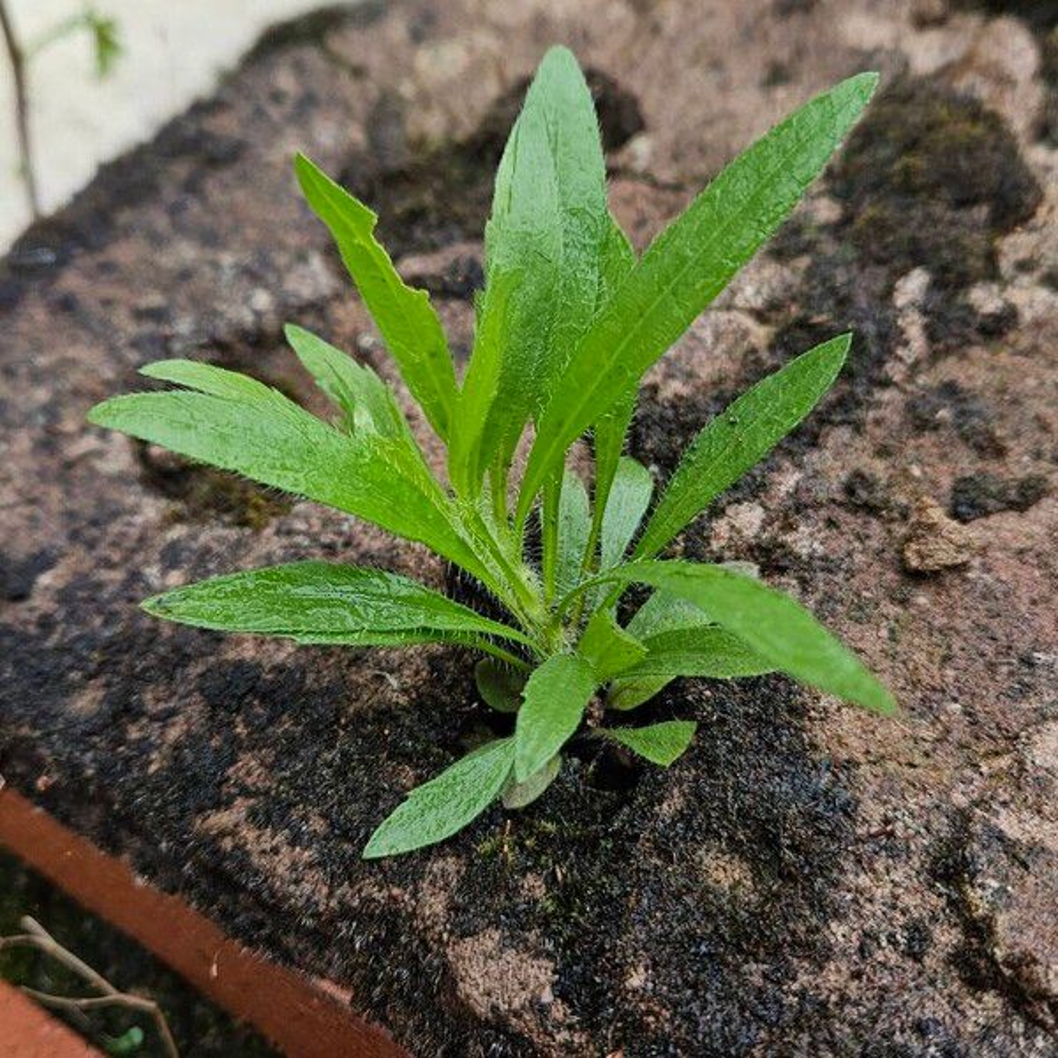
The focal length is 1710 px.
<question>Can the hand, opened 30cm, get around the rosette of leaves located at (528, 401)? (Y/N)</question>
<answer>Y</answer>
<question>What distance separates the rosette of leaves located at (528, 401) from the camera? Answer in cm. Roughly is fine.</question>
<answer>Approximately 23cm.</answer>
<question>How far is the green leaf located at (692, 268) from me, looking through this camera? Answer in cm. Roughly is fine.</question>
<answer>The camera is 21cm from the green leaf located at (692, 268).</answer>
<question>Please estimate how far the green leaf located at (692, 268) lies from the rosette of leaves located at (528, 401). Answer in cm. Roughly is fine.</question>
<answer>Close to 3cm.</answer>
